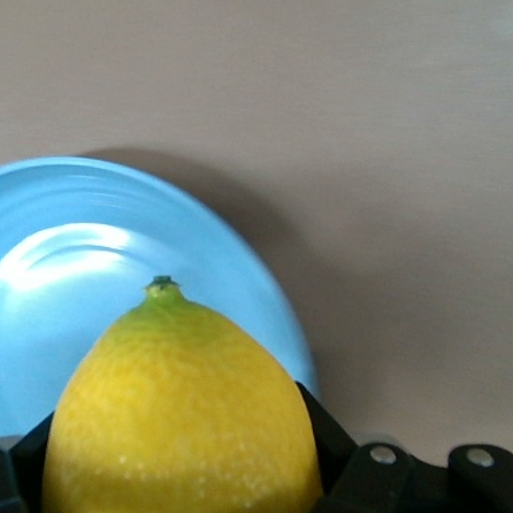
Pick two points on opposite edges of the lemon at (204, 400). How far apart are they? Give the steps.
True span ≈ 5.5 cm
Endpoints: (59, 400), (302, 400)
Apparent span = 302 - 59 = 243 px
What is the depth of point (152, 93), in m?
0.212
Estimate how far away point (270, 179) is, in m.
0.205
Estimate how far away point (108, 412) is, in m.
0.104
